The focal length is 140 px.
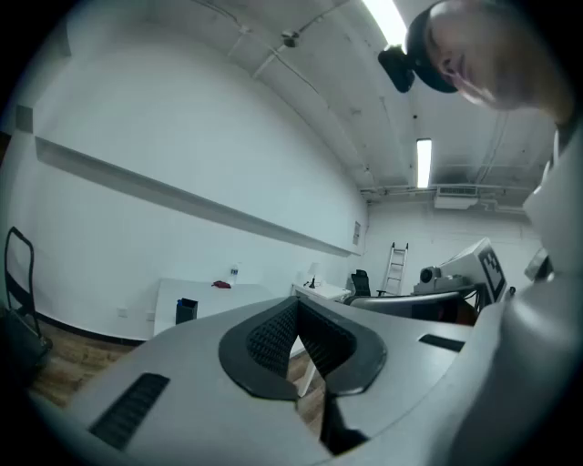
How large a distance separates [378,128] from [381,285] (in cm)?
342.4

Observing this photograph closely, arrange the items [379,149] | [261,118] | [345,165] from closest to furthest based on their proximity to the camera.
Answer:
1. [261,118]
2. [379,149]
3. [345,165]

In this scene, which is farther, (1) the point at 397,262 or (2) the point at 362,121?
(1) the point at 397,262

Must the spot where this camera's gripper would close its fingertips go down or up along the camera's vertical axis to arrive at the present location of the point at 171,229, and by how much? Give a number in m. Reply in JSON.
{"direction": "up", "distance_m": 0.070}

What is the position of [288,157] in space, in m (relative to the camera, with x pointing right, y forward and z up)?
(-0.045, 1.450, 0.858)

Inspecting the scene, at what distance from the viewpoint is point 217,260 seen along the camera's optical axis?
3.558 ft

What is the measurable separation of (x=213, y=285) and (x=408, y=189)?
4431 millimetres

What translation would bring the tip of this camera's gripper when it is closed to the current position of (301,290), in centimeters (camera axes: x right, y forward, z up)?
(11.3, 152.9, -68.4)

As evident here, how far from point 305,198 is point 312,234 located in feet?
1.58

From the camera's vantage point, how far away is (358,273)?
9.526 feet

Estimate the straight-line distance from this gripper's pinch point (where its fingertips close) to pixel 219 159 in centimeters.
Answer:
116.2

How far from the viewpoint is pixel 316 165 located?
1867mm

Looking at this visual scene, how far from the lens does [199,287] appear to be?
898 mm

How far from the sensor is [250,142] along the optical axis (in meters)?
1.10

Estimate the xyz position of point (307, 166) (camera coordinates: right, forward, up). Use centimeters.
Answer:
(20.0, 171.0, 87.6)

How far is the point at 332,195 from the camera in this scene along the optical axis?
7.316 feet

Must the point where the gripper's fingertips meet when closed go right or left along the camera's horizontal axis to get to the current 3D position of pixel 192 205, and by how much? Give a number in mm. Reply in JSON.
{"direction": "left", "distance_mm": 780}

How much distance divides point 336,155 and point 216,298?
108.54 inches

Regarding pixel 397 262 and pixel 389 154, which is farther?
pixel 397 262

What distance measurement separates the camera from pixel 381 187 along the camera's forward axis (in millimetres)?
2917

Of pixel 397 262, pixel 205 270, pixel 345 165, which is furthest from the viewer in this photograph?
pixel 397 262

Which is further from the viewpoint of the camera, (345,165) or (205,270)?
(345,165)

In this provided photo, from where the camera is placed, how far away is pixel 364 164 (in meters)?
2.11

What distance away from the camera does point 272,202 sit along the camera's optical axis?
132.5 cm

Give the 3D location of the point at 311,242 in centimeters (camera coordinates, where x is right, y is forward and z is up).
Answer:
(27.8, 201.1, -15.5)

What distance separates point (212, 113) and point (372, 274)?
4.25 m

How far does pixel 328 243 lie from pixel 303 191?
937 millimetres
